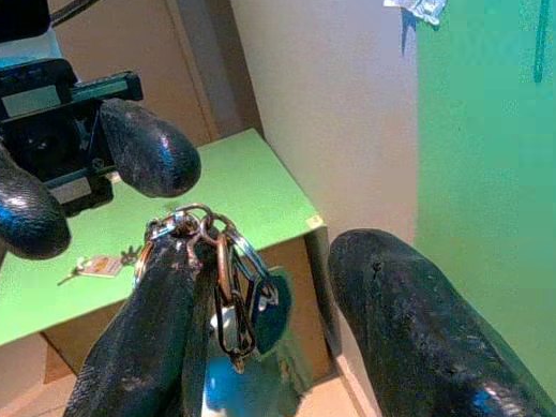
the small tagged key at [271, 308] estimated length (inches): 0.9
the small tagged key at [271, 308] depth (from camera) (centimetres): 11.1
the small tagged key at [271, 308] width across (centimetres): 1.1
